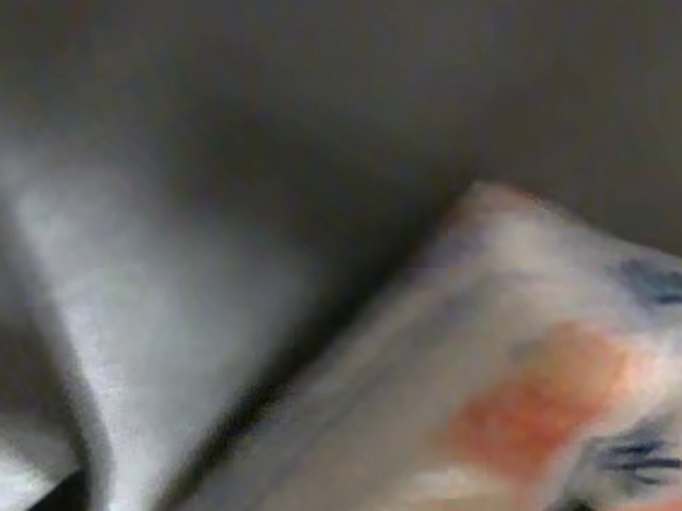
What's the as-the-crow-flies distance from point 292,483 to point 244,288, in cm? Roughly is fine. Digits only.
2
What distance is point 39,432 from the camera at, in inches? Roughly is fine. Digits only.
3
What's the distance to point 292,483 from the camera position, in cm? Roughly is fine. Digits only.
9
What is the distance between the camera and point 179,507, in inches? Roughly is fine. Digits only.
4
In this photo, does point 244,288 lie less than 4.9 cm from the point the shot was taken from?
No
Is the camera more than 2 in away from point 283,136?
Yes
